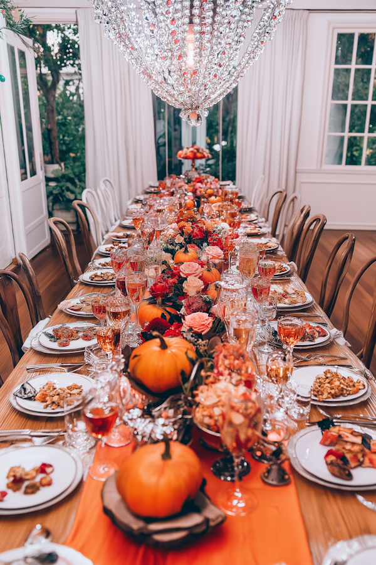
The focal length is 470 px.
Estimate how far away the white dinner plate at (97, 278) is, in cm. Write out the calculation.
Opposite edges: (79, 277), (115, 277)
Actual size: about 18.0 cm
Apparent size = 115 - 79 = 36 px
Distance = focal length * actual size / apparent size = 470 * 18.0 / 36 = 235.0 cm
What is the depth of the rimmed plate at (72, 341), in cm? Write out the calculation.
Opposite edges: (38, 336), (99, 327)
Actual size: about 20.7 cm
Apparent size = sqrt((99 - 38)^2 + (336 - 327)^2) = 62 px
Distance = focal length * actual size / apparent size = 470 * 20.7 / 62 = 156.9 cm
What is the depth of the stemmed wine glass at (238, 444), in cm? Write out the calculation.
Opposite edges: (238, 386), (237, 515)
Actual size: about 22.9 cm
Apparent size = sqrt((238 - 237)^2 + (515 - 386)^2) = 129 px
Distance = focal length * actual size / apparent size = 470 * 22.9 / 129 = 83.4 cm
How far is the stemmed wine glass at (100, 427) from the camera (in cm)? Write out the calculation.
Opposite edges: (104, 370), (98, 480)
Actual size: about 22.6 cm
Apparent size = sqrt((104 - 98)^2 + (480 - 370)^2) = 110 px
Distance = focal length * actual size / apparent size = 470 * 22.6 / 110 = 96.6 cm
